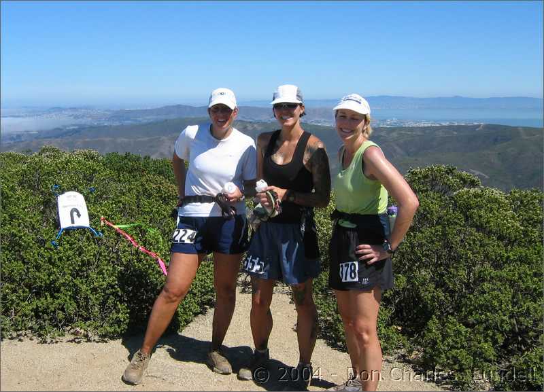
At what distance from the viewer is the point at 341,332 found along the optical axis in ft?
15.3

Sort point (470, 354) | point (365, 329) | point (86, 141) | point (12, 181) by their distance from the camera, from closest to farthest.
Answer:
point (365, 329) < point (470, 354) < point (12, 181) < point (86, 141)

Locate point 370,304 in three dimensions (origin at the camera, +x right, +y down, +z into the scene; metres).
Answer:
(0.62, 0.68, 2.94)

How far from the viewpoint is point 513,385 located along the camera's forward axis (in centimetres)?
407

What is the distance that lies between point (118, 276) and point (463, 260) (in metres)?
3.63

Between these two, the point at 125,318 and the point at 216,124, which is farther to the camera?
the point at 125,318

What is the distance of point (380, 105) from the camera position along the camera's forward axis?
71.7 metres

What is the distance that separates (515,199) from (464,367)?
11.9ft

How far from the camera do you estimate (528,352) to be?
4363 millimetres

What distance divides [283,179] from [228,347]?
1.96m

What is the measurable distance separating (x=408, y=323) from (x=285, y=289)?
1688mm

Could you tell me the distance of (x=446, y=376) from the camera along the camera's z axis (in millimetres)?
4227

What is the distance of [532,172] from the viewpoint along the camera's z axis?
28.1 m

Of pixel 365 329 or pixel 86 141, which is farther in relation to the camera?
pixel 86 141

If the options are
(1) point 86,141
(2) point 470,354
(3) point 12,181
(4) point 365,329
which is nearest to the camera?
(4) point 365,329

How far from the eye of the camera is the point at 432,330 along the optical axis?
14.8 ft

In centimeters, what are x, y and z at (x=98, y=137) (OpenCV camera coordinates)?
(-2379, -801, 6412)

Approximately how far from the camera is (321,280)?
18.4 feet

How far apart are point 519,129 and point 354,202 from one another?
45.2 metres

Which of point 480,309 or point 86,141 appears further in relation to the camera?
point 86,141

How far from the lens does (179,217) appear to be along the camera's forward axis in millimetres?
3498

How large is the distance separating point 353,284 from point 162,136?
51.4 metres

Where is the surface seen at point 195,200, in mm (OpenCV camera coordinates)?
(-558, 35, 3416)
